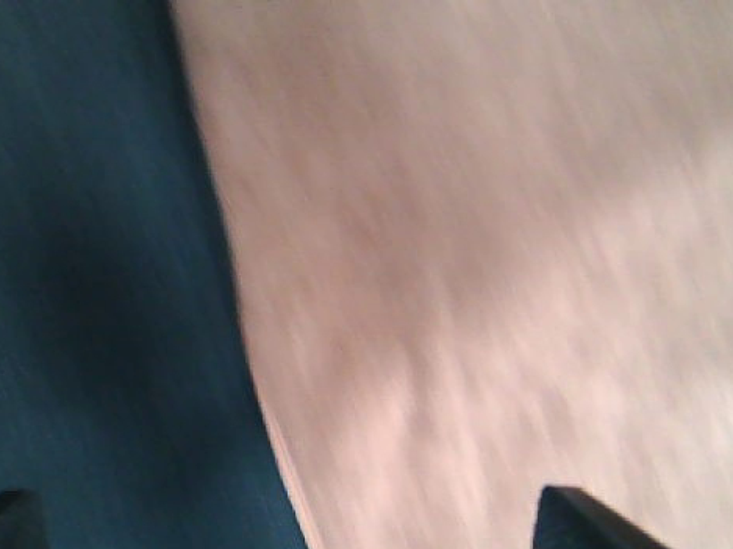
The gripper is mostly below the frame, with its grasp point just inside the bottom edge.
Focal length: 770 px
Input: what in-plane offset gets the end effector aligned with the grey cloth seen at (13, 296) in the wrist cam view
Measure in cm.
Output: To line the gripper up with the grey cloth seen at (13, 296), it should move 7.9 centimetres left and 0.5 centimetres up.
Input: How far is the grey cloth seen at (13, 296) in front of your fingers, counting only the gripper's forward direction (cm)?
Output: In the gripper's forward direction, the gap from the tips to the grey cloth seen at (13, 296) measures 11.5 centimetres.
